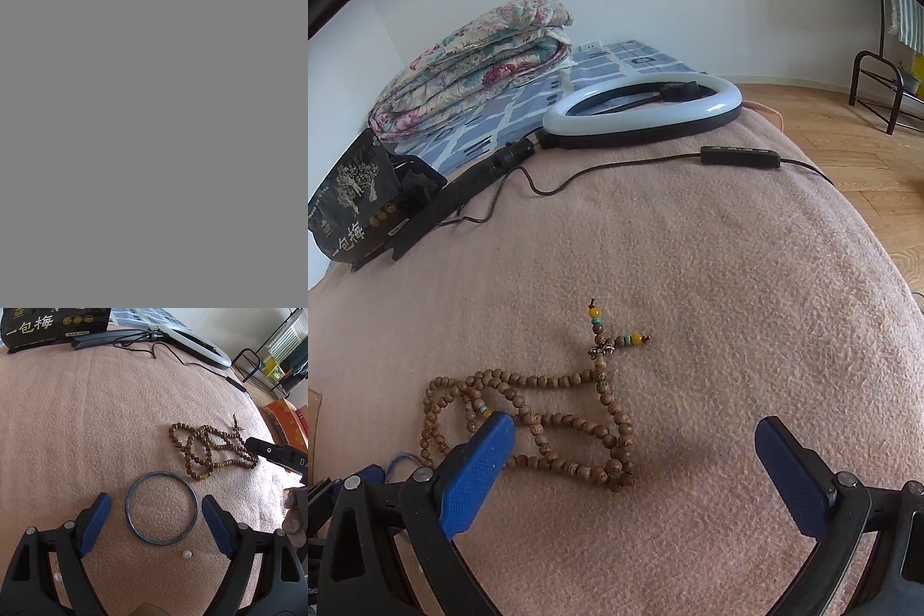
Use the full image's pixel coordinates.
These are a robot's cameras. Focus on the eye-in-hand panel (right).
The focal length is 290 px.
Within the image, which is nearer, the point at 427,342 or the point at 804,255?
the point at 804,255

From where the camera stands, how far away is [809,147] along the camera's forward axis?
71.1 cm

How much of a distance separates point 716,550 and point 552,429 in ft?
0.333

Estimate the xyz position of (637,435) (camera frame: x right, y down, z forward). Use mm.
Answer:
(10, 60, 128)

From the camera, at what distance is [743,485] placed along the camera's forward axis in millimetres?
103

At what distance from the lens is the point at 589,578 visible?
9.5 cm

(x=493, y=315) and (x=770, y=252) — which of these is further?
(x=493, y=315)

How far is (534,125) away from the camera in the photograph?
0.402 metres

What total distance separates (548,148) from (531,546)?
1.212 feet

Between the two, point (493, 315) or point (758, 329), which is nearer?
point (758, 329)

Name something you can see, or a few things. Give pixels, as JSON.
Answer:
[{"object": "ring light", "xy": [643, 107]}, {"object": "necklace", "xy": [535, 421]}]

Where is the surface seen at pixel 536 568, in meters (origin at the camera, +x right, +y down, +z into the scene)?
(-0.045, 0.133, 0.101)

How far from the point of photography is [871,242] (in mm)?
152

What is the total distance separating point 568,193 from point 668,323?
15.8 centimetres

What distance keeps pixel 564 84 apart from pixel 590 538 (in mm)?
790

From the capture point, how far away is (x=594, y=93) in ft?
1.190

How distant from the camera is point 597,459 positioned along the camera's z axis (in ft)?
0.411

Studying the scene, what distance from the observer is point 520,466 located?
5.20 inches
